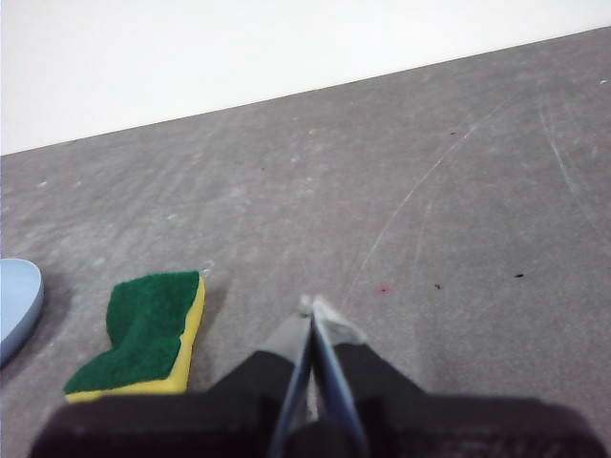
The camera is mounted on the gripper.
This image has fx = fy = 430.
Input: I need to know which is nearer the camera, the surface at (x=440, y=254) or the surface at (x=196, y=158).
(A) the surface at (x=440, y=254) (B) the surface at (x=196, y=158)
Output: (A) the surface at (x=440, y=254)
Input: How far off is the surface at (x=242, y=316) from whoever took this picture?
(A) 68 cm (B) 46 cm (C) 99 cm (D) 32 cm
Output: (D) 32 cm
Input: What distance separates the surface at (x=315, y=267) from the camera?
(A) 12 cm (B) 34 cm (C) 58 cm (D) 20 cm
Output: (B) 34 cm
Input: Which is closer to where the photo was taken from, the surface at (x=211, y=236) or the surface at (x=344, y=145)?
(A) the surface at (x=211, y=236) (B) the surface at (x=344, y=145)
Output: (A) the surface at (x=211, y=236)
